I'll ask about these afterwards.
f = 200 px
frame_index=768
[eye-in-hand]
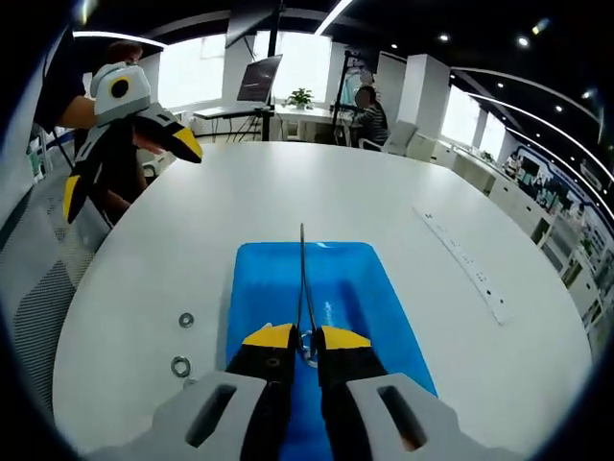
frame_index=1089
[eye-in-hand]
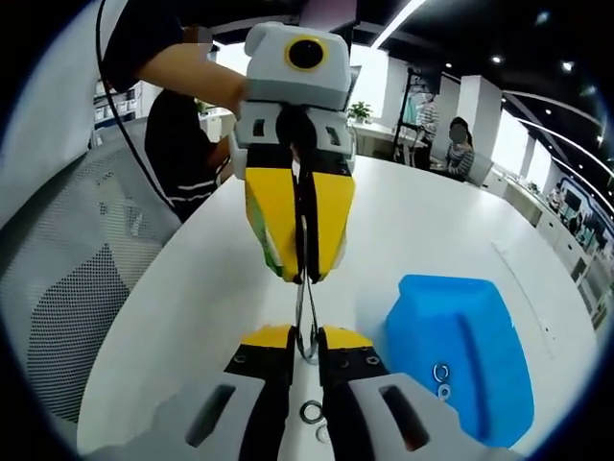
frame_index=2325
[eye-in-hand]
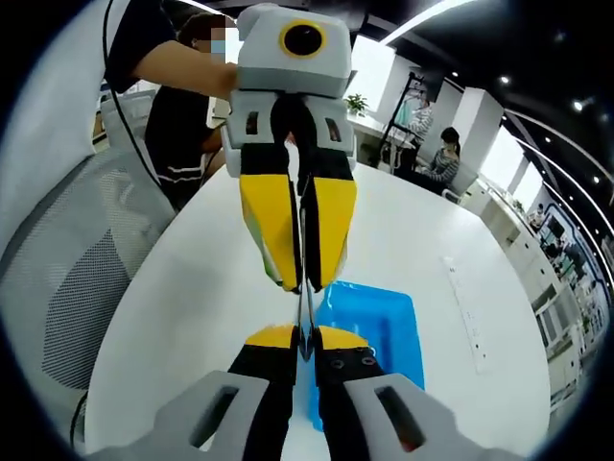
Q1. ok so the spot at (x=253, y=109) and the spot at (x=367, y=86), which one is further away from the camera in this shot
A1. the spot at (x=367, y=86)

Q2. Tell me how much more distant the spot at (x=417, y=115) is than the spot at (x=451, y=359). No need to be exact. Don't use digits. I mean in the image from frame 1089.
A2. one thousand two hundred eighty-seven millimetres

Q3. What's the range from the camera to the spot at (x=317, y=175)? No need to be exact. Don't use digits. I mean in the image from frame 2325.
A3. ninety-one millimetres

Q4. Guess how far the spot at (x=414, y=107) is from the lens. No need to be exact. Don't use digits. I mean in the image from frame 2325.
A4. one thousand four hundred twenty-four millimetres

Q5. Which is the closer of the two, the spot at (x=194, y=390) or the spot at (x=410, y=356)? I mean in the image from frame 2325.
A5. the spot at (x=194, y=390)

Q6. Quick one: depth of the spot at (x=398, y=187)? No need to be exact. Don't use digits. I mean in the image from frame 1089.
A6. four hundred fifty-four millimetres

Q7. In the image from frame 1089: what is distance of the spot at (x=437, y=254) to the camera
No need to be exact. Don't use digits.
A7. two hundred fifty-six millimetres

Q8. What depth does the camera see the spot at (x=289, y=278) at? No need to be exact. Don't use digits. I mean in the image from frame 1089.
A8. seventy millimetres

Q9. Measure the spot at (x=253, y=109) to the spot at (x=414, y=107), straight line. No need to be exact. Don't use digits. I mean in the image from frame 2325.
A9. two thousand fourteen millimetres

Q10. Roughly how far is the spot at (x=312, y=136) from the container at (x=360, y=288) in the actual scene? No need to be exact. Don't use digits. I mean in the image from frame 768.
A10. two thousand eight hundred sixty-seven millimetres

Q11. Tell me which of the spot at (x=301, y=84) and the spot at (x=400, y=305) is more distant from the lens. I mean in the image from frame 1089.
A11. the spot at (x=400, y=305)

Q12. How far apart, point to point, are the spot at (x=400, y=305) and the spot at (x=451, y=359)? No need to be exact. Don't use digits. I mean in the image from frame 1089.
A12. eighty-seven millimetres

